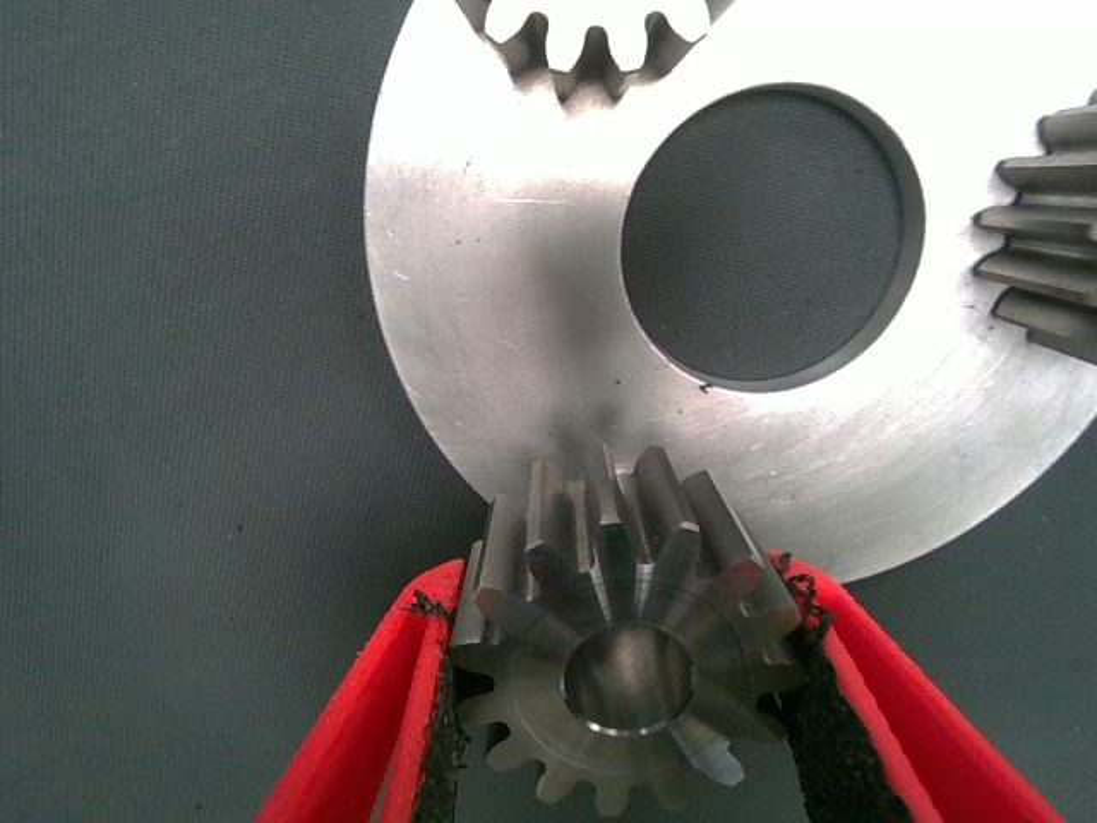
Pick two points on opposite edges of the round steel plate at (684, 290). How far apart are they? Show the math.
Physical size ≈ 10.6 cm
Opposite edges: (374, 290), (995, 290)
Apparent size = 995 - 374 = 621 px
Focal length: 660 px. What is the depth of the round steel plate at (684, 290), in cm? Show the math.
Distance from the camera = focal length × physical size / apparent size = 660 × 10.6 / 621 = 11.3 cm
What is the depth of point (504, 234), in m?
0.110
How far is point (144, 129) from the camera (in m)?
0.113
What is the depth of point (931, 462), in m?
0.122
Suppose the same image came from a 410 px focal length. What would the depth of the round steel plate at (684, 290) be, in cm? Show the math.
Distance from the camera = focal length × physical size / apparent size = 410 × 10.6 / 621 = 7.0 cm
